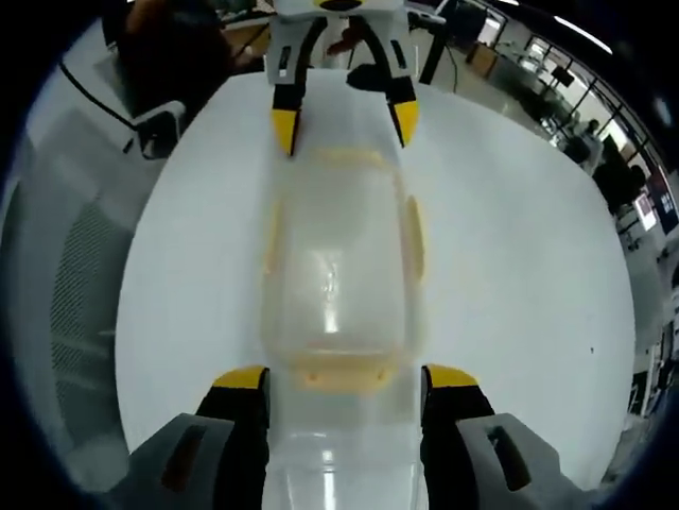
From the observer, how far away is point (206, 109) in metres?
0.230

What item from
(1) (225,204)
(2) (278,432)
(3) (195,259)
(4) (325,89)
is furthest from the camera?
(4) (325,89)

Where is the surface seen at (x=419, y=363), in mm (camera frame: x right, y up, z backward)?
(55, -74, -143)

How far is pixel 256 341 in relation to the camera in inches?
5.44

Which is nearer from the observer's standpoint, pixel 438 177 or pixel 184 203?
pixel 184 203

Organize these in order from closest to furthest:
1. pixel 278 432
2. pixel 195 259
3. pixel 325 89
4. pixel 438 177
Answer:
pixel 278 432 < pixel 195 259 < pixel 438 177 < pixel 325 89

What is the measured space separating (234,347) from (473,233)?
226mm

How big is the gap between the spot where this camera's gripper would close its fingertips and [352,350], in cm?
1.7

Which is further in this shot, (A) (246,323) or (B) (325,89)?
(B) (325,89)

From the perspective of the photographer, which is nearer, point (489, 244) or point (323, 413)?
point (323, 413)

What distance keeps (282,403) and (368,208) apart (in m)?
0.163

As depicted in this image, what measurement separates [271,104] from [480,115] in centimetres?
37.3

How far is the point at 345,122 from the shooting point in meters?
0.229

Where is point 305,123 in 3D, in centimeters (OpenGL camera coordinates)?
(-4.3, 15.7, -22.1)

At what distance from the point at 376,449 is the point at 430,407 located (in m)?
0.088

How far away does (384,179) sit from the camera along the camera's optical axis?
0.654ft

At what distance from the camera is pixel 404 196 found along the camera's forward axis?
19.5 centimetres

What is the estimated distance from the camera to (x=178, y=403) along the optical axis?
0.111 metres

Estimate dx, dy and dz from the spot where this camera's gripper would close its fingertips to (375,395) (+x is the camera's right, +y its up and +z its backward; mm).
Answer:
(11, -37, -5)

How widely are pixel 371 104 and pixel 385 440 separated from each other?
0.367 m

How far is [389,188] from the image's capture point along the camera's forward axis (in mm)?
196

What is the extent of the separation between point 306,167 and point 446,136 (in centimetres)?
19.8

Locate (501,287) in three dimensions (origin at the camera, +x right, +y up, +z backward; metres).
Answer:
(0.149, -0.025, -0.173)

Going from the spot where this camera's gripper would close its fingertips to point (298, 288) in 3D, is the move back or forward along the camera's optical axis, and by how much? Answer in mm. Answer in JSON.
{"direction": "forward", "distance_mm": 27}

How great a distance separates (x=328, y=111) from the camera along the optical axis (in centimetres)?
23.5

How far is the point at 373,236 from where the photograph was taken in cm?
17.5

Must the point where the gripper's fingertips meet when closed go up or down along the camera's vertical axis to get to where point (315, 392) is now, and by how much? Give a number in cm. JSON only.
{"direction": "down", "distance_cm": 3.2}
